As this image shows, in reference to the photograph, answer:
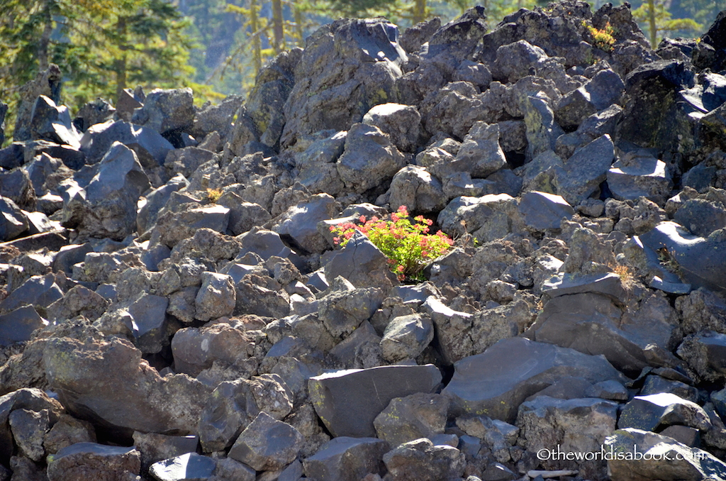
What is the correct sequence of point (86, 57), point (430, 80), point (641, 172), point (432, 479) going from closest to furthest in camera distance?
point (432, 479), point (641, 172), point (430, 80), point (86, 57)

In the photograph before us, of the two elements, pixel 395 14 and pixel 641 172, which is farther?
pixel 395 14

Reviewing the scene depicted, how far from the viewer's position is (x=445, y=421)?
18.6 ft

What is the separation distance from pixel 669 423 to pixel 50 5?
23.1 m

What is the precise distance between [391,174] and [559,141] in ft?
9.22

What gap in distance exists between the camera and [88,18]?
981 inches

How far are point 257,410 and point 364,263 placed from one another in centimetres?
257

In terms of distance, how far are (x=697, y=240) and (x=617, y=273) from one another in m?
1.07

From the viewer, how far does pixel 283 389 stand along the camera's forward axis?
235 inches

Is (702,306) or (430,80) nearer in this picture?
(702,306)

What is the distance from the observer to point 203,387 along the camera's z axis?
618cm

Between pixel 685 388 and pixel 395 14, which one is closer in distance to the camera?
pixel 685 388

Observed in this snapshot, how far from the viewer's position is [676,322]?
6.39 metres

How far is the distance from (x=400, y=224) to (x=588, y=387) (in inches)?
129

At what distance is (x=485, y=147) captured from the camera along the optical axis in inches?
410

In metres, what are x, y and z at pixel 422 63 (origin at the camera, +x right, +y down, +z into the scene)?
(1.22, -3.59, 12.88)

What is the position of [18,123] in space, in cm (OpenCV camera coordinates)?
(-895, -303, 1645)

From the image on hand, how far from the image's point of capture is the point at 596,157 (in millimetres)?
9727

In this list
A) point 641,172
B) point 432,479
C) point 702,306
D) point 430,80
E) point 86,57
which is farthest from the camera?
point 86,57

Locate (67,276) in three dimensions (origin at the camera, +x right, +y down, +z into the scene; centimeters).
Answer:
(-467, 57, 1002)

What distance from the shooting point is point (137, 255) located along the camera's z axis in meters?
9.66

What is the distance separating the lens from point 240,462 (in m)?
5.42

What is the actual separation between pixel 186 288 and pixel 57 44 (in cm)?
1914
